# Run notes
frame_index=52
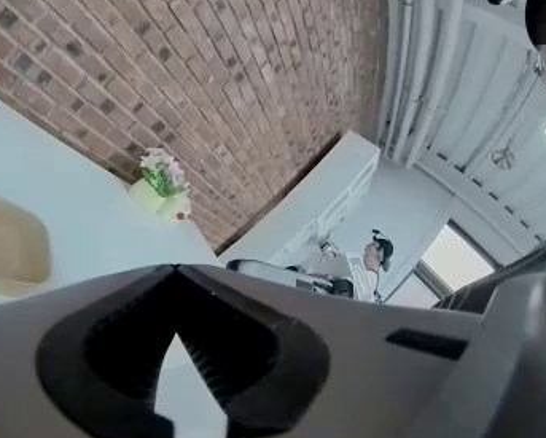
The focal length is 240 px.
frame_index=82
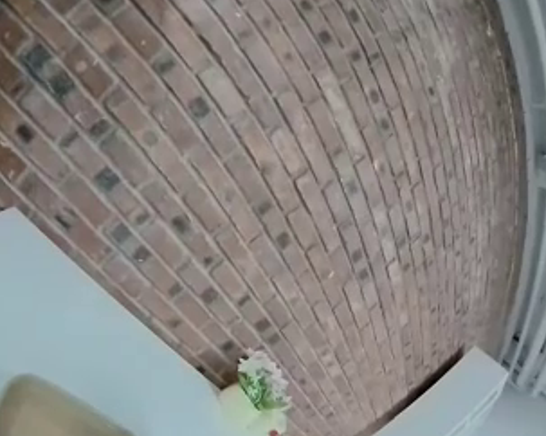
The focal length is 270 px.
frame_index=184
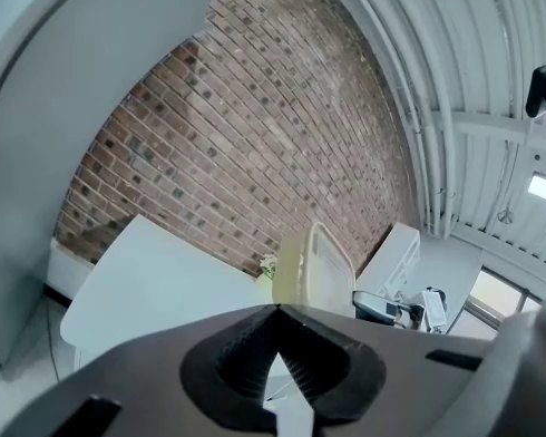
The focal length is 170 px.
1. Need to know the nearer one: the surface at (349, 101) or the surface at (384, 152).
the surface at (349, 101)
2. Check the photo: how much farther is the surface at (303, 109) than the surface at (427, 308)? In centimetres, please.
roughly 59.0 cm
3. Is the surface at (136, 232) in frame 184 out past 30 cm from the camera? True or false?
true
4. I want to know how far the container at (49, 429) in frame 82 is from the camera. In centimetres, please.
roughly 12.2 cm
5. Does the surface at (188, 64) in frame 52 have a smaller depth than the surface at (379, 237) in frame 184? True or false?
true
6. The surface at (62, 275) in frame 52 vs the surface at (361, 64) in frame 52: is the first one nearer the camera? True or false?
true
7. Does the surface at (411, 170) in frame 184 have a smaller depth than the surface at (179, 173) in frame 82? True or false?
false
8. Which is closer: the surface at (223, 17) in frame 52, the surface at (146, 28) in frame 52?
the surface at (146, 28) in frame 52
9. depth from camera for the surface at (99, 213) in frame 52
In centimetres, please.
roughly 46.0 cm
